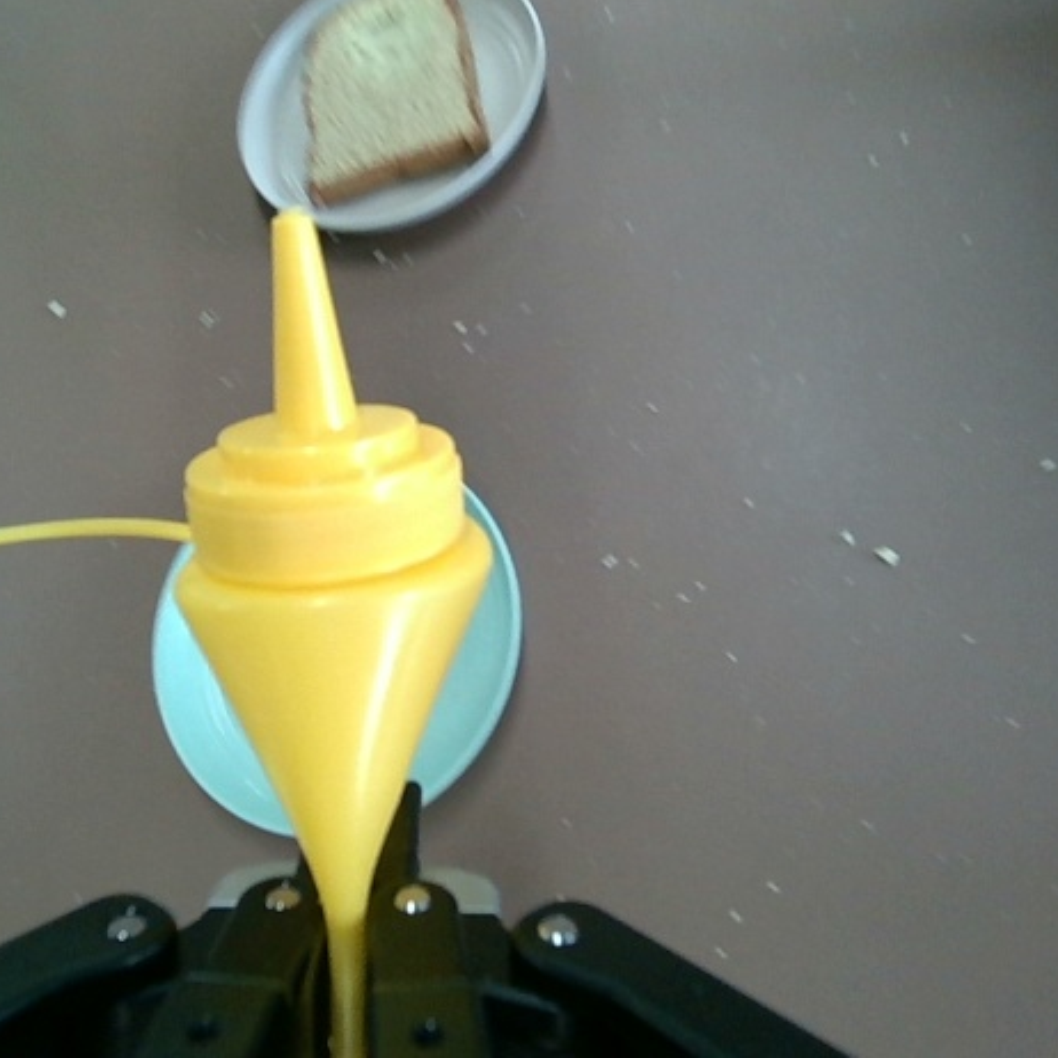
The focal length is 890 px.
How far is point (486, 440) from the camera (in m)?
0.471
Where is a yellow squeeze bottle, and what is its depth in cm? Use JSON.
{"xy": [328, 587], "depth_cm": 12.2}
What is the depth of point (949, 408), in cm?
40.1
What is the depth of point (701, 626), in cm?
40.7
